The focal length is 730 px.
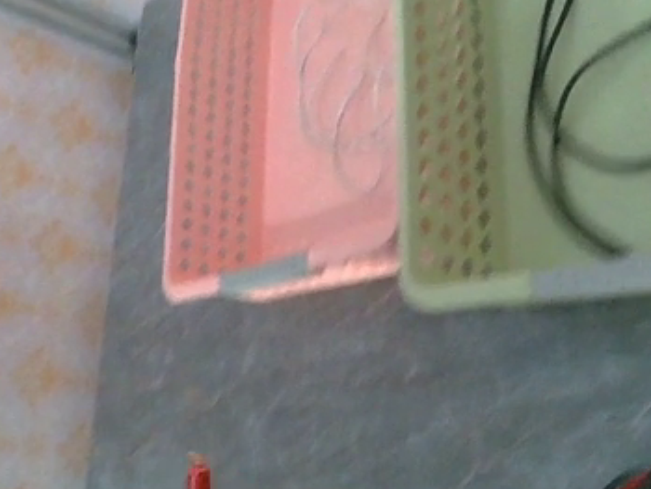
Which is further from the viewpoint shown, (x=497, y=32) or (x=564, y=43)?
(x=497, y=32)

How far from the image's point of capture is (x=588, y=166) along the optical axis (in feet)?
1.228

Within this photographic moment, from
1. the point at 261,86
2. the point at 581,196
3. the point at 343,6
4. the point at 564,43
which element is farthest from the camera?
the point at 261,86

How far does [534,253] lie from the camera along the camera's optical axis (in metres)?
0.383

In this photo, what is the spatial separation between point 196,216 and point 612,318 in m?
0.285

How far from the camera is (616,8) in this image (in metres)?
0.382

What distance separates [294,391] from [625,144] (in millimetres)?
260

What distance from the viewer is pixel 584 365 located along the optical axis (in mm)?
358

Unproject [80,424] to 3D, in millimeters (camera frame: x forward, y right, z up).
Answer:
(766, -266, -197)

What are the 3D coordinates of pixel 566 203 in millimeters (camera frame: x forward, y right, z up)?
(377, 120, 20)

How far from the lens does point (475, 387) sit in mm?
398

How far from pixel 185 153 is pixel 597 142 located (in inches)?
11.01

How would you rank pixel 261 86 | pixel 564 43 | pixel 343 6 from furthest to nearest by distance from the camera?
pixel 261 86, pixel 343 6, pixel 564 43

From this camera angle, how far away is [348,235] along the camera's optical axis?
488 millimetres

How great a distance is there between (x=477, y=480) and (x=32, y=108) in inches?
24.62

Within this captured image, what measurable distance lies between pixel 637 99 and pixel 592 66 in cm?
3.3

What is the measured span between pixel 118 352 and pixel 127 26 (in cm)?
39.4

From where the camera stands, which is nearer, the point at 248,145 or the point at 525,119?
the point at 525,119

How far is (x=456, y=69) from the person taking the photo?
15.59 inches

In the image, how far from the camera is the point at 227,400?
0.547 m

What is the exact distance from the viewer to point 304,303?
1.670 feet

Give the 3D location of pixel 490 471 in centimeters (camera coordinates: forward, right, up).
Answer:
(38.0, 8.5, -11.8)

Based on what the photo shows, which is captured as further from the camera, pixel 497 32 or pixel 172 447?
pixel 172 447
